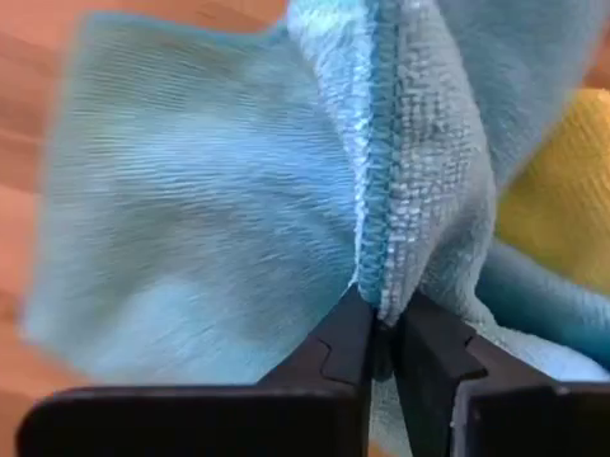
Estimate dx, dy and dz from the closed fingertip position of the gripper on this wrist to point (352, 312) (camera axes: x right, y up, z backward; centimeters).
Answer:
(-1.1, 0.1, 2.3)

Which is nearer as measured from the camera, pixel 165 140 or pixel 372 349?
pixel 372 349

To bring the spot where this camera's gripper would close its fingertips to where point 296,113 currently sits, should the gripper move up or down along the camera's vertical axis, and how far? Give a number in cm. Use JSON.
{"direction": "up", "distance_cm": 5.4}

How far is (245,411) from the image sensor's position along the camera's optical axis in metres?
0.04

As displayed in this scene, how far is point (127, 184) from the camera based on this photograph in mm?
133

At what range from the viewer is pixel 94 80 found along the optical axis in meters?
0.14

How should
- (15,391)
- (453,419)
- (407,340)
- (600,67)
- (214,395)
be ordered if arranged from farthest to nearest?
(15,391) > (600,67) > (407,340) > (453,419) > (214,395)

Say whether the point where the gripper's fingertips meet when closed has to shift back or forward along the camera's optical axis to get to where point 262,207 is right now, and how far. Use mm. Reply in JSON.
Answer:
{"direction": "forward", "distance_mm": 20}

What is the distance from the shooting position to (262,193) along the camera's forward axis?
126 mm

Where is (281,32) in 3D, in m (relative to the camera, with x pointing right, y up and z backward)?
(-0.007, 0.063, -0.133)

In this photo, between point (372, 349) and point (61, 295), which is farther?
point (61, 295)

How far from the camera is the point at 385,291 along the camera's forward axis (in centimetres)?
8.7

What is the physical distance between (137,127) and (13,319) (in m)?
0.11

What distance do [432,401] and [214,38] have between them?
122 mm

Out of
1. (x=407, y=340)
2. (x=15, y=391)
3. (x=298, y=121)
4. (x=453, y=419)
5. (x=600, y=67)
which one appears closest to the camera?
(x=453, y=419)

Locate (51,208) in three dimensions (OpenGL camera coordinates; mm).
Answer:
(-82, 6, -141)

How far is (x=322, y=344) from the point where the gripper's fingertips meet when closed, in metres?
0.04

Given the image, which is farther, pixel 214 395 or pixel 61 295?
pixel 61 295

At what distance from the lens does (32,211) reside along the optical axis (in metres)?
0.17

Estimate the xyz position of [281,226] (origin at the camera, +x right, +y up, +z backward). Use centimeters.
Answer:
(-0.7, 0.1, -12.8)

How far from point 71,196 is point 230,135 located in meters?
0.06

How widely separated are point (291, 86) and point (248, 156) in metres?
0.03

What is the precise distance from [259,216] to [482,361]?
0.268ft

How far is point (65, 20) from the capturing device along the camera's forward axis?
0.15 m

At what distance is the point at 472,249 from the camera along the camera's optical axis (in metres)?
0.10

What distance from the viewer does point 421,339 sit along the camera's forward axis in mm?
72
